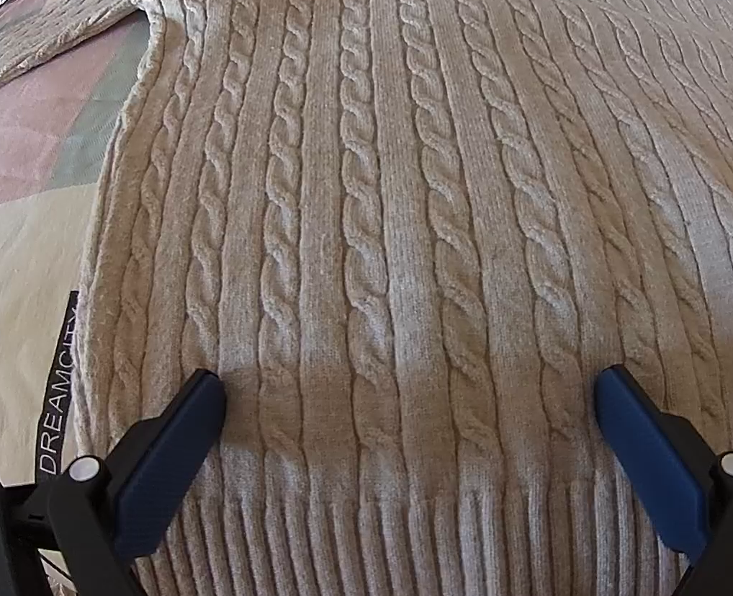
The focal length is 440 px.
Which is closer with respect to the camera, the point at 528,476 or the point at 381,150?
the point at 528,476

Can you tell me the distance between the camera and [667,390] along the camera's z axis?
0.101 m

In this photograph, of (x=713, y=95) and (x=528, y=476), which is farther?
(x=713, y=95)

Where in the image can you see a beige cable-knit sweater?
[414,184]

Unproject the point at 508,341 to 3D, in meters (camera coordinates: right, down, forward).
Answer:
(0.037, 0.012, 0.112)

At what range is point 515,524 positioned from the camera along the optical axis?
0.315ft

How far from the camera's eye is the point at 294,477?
10.5 centimetres

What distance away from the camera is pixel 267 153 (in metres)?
0.141

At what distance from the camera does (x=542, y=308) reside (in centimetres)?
11.4

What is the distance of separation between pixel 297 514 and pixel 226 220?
0.088 meters

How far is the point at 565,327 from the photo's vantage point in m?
0.111

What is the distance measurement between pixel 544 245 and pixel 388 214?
1.83 inches

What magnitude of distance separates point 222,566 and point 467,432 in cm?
7.3

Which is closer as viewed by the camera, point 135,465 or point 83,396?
point 135,465

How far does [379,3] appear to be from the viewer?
17.4 cm

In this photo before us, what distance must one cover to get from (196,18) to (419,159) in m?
0.143

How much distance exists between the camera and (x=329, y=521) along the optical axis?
0.334 feet

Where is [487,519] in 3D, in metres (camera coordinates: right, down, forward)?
(0.028, 0.055, 0.097)
